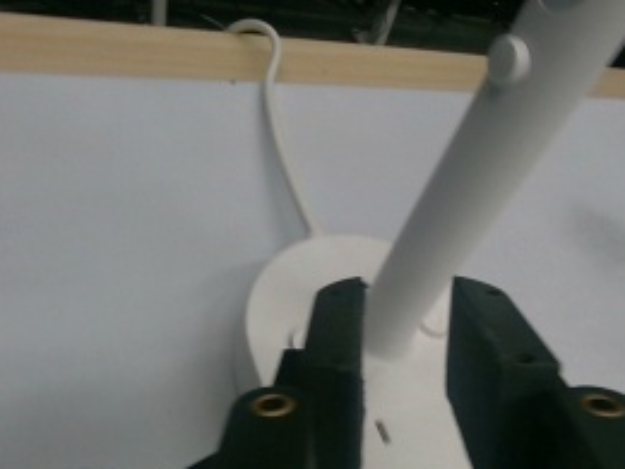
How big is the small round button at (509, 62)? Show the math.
True size ≈ 1.0 cm
Edges: (509, 34), (509, 85)
Size in the image = 85 − 34 = 51 px
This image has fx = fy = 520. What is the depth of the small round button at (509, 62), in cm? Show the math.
Depth = focal length × true size / size in the image = 520 × 1.0 / 51 = 10.2 cm
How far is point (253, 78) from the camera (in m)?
0.37
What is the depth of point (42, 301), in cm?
19.5
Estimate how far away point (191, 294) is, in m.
0.22
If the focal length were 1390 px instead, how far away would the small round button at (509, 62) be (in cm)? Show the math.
Depth = focal length × true size / size in the image = 1390 × 1.0 / 51 = 27.3 cm
